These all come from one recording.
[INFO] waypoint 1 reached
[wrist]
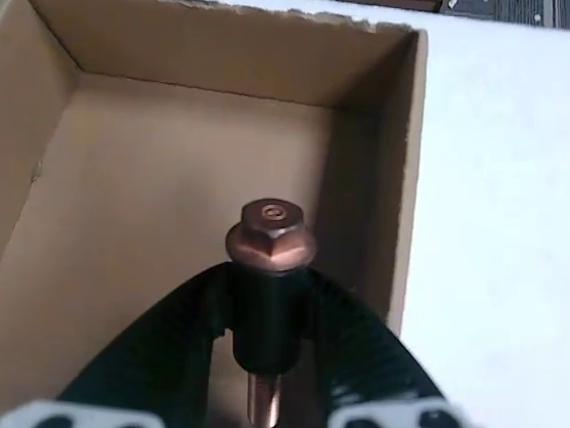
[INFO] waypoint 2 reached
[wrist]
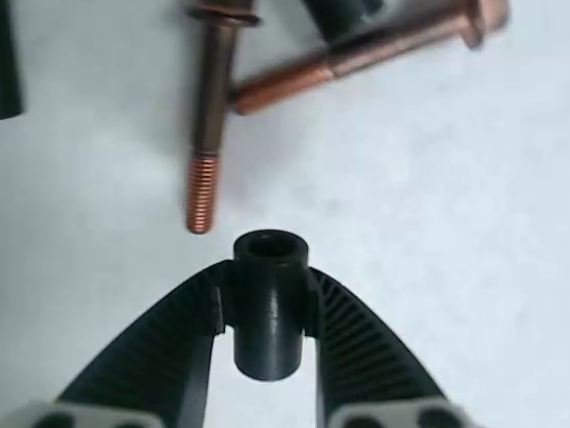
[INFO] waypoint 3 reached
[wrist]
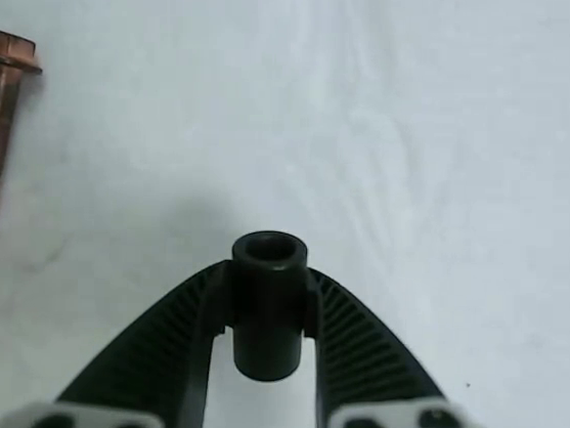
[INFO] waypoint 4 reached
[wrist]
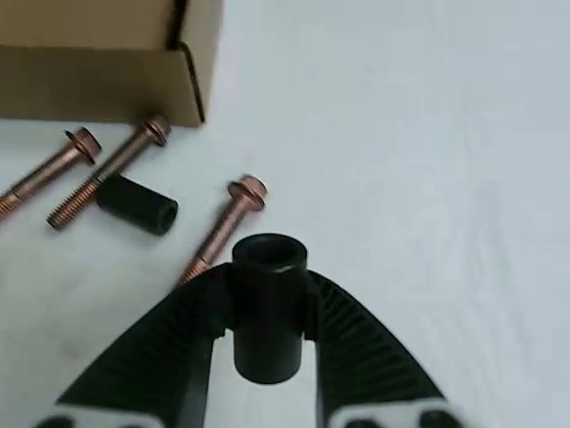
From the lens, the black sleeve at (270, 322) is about 12.0 centimetres away.
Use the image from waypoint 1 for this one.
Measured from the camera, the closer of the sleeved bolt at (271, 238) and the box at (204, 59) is the sleeved bolt.
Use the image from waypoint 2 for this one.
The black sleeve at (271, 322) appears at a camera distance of 11.9 centimetres.
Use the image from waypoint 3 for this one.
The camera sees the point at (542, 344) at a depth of 15.2 centimetres.
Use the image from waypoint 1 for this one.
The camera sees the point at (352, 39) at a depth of 18.2 centimetres.
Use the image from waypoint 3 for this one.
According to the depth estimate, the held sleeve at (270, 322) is 12.1 centimetres from the camera.
